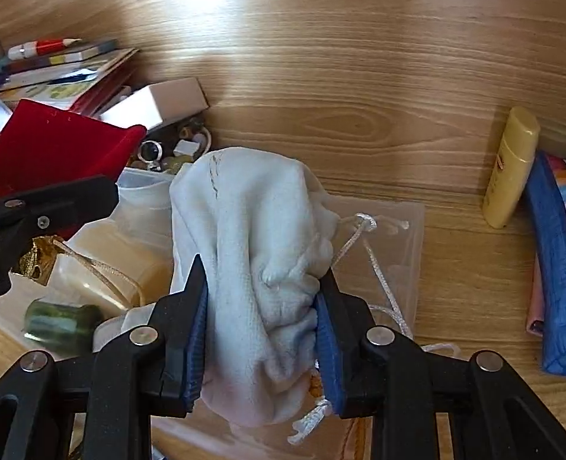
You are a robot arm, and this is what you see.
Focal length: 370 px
In this image, which is closer: the green jar located at <62, 319> or the white drawstring pouch located at <250, 235>? Format: JSON Answer: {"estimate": "white drawstring pouch"}
How big is the depth gap between the yellow bottle located at <508, 169> and the bin located at <406, 221>, in mm? Format: JSON Answer: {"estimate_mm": 40}
Between the spot at pixel <241, 335> and the pale block located at <114, 262>, which is at greater depth? Format: JSON Answer: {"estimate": "pale block located at <114, 262>"}
Between the pale block located at <114, 262> and the bin located at <406, 221>, what's the distance, in mm? Format: JSON Answer: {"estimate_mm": 187}
quick q: the spot at pixel <156, 106> under 500 millimeters from the cam? Format: JSON Answer: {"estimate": true}
What distance separates the spot at pixel <304, 188> from the camera, in mm? Format: JSON Answer: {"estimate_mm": 109}
